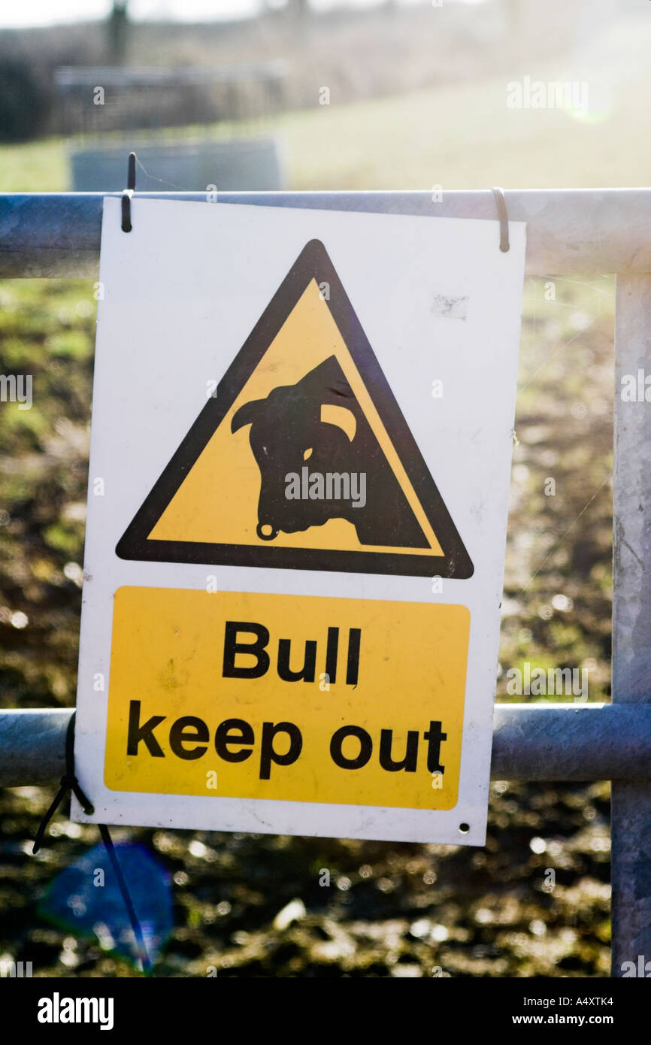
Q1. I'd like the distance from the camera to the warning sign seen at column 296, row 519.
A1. Depth: 67.4 cm.

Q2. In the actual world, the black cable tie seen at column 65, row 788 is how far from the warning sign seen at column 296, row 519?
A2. Close to 17.1 cm.

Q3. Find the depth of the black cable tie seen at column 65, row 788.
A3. Estimated at 67.6 cm.

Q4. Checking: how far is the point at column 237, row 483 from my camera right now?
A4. 67.2 cm or so.

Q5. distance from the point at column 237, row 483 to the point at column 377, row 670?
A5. I'd say 11.4 cm.

